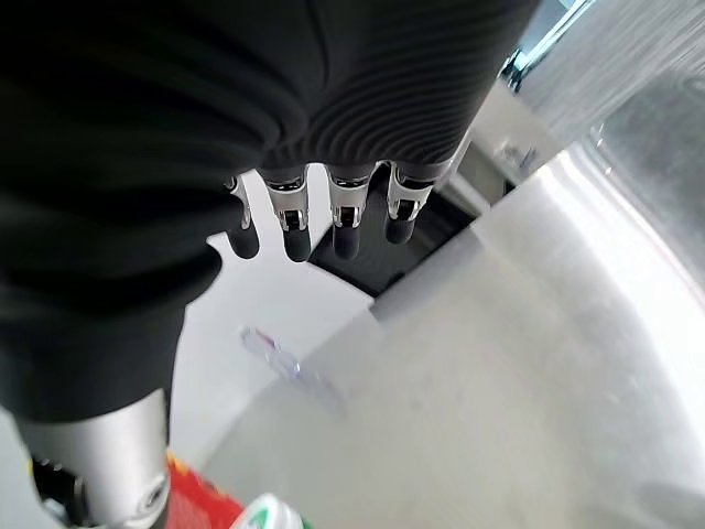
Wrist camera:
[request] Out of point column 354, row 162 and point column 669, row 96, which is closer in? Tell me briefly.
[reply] Point column 354, row 162, by the look of it.
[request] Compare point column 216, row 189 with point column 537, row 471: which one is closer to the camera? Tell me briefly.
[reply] Going with point column 216, row 189.
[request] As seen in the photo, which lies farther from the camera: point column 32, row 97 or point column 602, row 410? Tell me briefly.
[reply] Farther: point column 602, row 410
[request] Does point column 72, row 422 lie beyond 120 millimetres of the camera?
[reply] no
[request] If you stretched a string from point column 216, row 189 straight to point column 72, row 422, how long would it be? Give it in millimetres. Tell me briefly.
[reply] They're about 47 millimetres apart.
